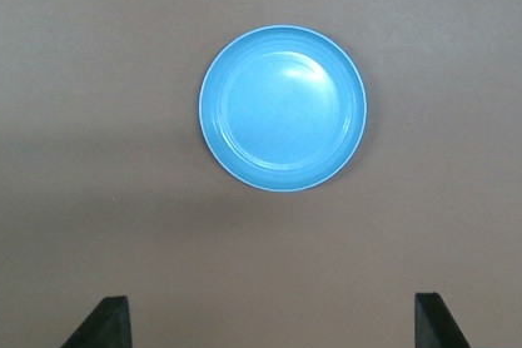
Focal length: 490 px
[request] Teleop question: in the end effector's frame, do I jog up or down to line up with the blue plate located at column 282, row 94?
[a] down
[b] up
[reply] [b] up
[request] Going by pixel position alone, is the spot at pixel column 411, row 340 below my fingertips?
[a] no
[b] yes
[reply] [b] yes
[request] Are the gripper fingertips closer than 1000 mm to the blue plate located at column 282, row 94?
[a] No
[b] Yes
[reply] [b] Yes
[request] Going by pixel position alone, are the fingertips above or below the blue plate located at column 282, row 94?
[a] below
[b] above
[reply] [a] below
